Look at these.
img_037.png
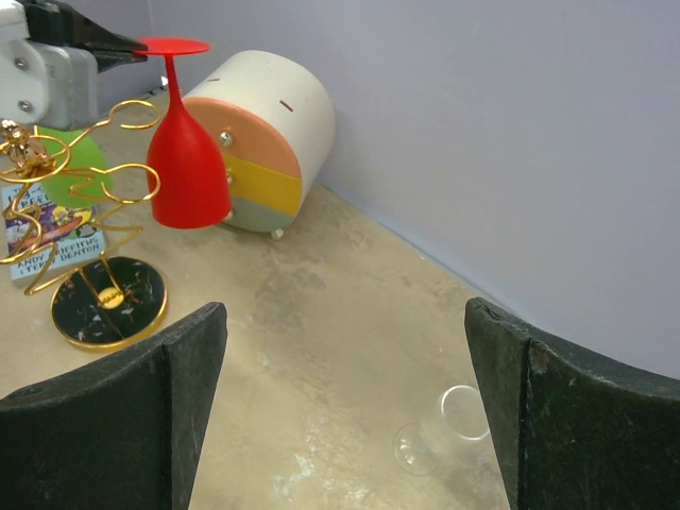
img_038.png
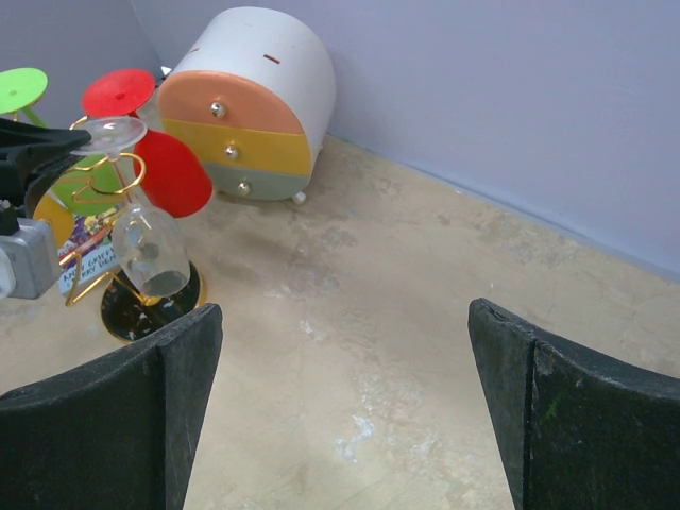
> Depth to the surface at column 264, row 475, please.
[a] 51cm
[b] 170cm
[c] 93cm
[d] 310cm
[a] 51cm
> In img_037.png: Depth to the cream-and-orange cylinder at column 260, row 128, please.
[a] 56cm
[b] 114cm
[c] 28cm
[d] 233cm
[a] 56cm
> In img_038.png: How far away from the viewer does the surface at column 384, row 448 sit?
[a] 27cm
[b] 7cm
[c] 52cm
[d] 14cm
[c] 52cm
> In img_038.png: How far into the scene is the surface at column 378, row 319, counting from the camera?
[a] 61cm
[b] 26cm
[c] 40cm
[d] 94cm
[a] 61cm
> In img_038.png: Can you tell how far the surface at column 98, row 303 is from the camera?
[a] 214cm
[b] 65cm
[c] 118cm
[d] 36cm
[b] 65cm
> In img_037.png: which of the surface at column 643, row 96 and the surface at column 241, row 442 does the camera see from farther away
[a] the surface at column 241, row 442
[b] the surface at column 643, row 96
[a] the surface at column 241, row 442
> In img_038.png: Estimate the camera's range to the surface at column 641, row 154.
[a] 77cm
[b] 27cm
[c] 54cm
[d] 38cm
[c] 54cm
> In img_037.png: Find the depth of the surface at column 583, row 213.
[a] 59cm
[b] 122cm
[a] 59cm
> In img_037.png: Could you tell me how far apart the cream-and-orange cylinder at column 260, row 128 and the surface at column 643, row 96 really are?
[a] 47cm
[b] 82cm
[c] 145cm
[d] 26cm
[a] 47cm
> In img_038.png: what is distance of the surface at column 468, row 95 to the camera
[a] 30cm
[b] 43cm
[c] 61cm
[c] 61cm
